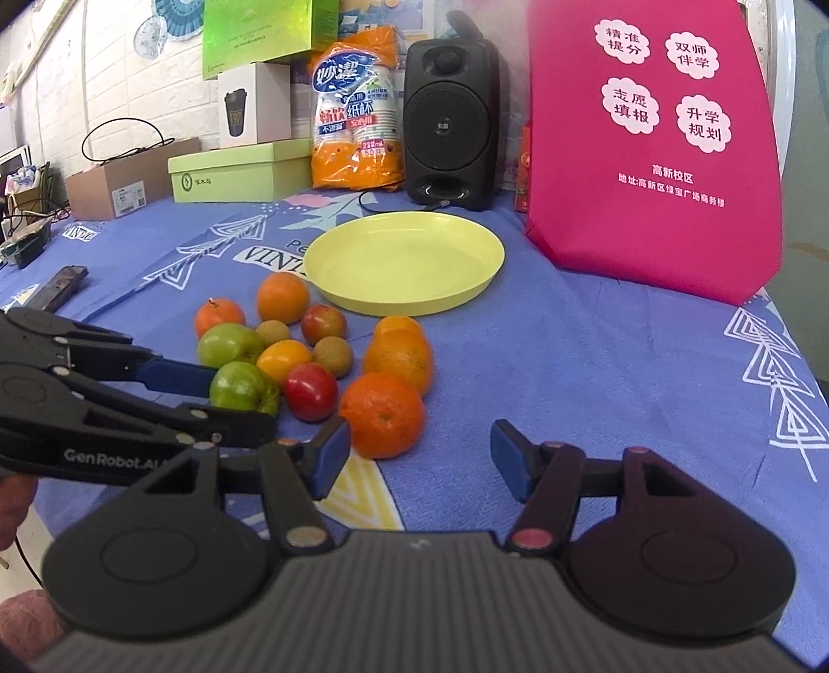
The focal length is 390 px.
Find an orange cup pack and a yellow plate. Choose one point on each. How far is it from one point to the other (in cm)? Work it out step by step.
Orange cup pack: pixel (357, 108), depth: about 50.4 cm
Yellow plate: pixel (404, 259), depth: about 36.8 cm
Offset in the image plane: about 27.5 cm
Depth offset = 50.4 - 36.8 = 13.6 cm
Straight-line distance = sqrt(offset in the image plane^2 + depth offset^2) = sqrt(27.5^2 + 13.6^2) = 30.7 cm
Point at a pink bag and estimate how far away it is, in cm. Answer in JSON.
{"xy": [658, 140], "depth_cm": 30.7}
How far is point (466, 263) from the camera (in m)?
0.36
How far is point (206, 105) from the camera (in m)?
0.66
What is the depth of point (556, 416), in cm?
21.0
